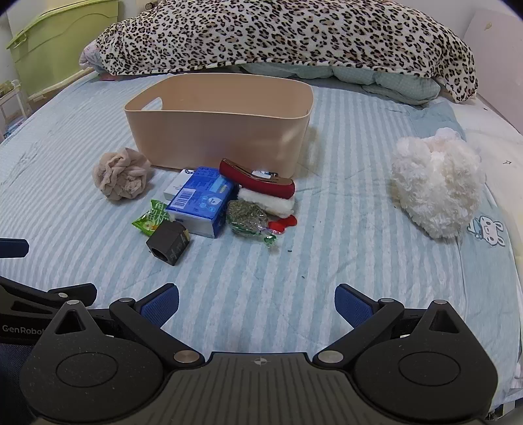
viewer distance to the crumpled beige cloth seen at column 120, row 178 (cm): 32
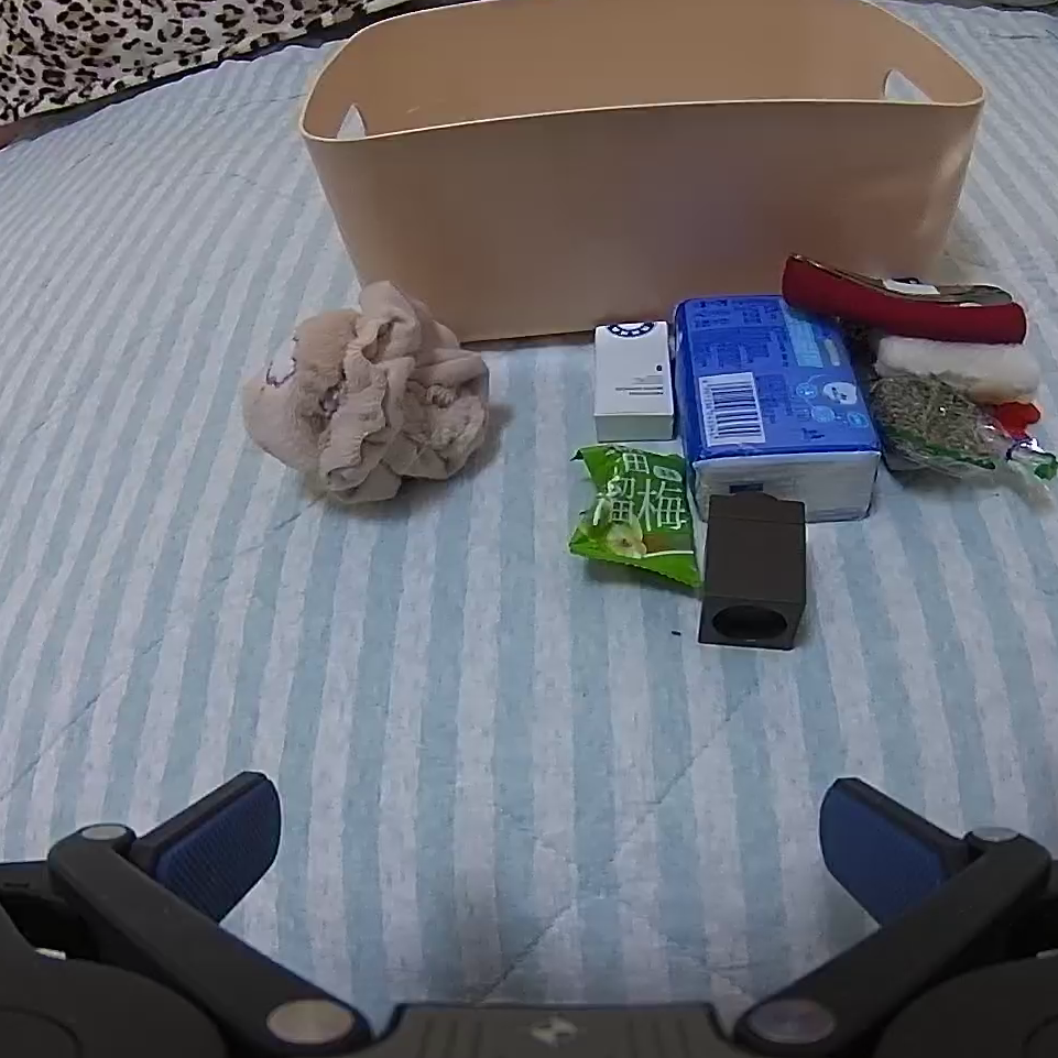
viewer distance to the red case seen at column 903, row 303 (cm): 29
